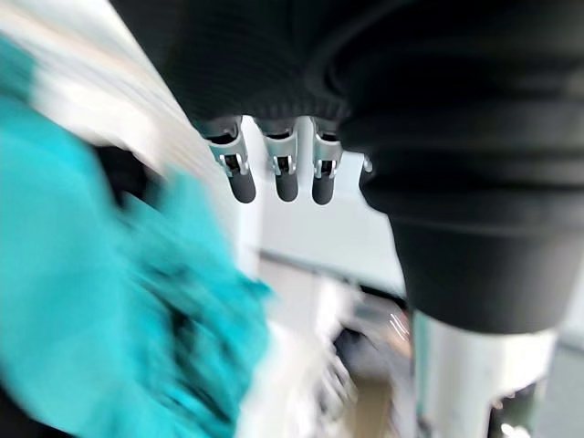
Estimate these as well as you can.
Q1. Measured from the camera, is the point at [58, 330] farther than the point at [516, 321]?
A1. Yes

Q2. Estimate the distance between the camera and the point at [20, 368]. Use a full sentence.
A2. The range from the camera to the point at [20, 368] is 12.4 centimeters.

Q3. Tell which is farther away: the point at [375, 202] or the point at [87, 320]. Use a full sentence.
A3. Comparing the point at [87, 320] and the point at [375, 202], the more distant object is the point at [87, 320].

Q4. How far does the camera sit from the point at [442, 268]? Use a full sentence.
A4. The camera is separated from the point at [442, 268] by 6.6 centimeters.

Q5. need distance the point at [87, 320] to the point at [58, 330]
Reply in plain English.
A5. Straight-line distance, the point at [87, 320] to the point at [58, 330]: 1.3 centimeters.

